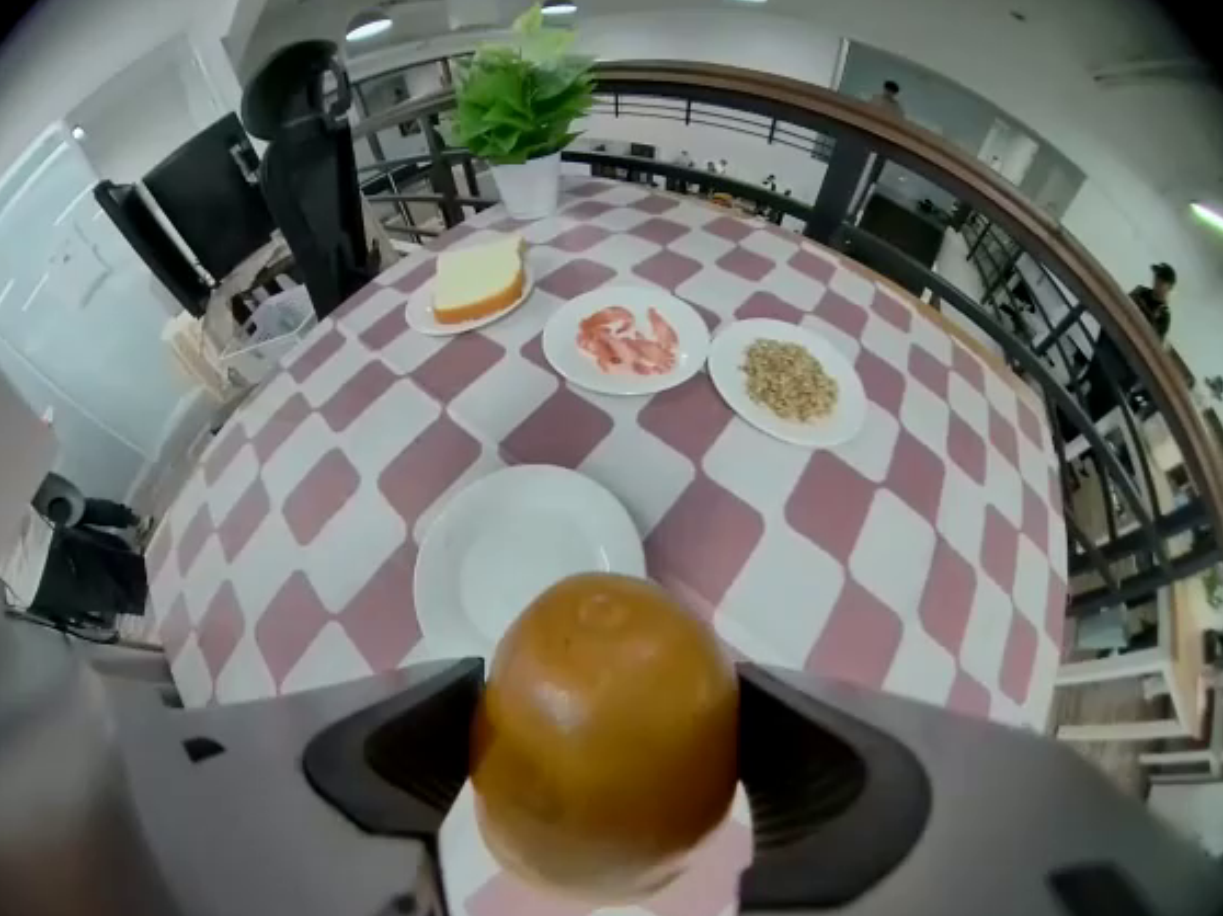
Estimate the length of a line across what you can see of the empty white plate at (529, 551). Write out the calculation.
Real span ≈ 15.6 cm
Edges: (415, 606), (615, 498)
Apparent span = √((615 − 415)² + (606 − 498)²) = 227 px
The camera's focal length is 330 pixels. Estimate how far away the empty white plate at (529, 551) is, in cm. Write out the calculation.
Depth = focal length × real span / apparent span = 330 × 15.6 / 227 = 22.7 cm
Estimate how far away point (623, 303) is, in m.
0.306
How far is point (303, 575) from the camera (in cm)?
21.9
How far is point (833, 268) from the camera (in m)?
0.359
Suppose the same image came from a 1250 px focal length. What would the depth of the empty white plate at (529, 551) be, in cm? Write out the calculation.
Depth = focal length × real span / apparent span = 1250 × 15.6 / 227 = 85.9 cm
